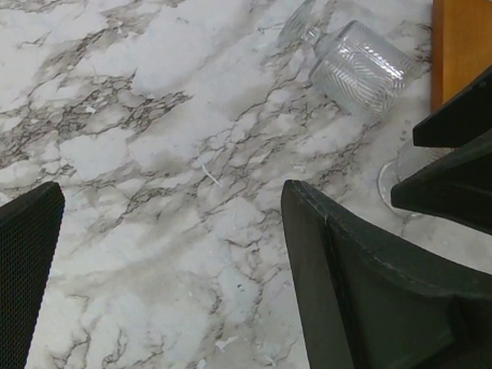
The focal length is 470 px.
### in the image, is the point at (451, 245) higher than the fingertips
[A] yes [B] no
B

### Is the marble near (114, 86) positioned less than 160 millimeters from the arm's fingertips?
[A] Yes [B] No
B

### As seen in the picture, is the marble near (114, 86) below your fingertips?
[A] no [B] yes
A

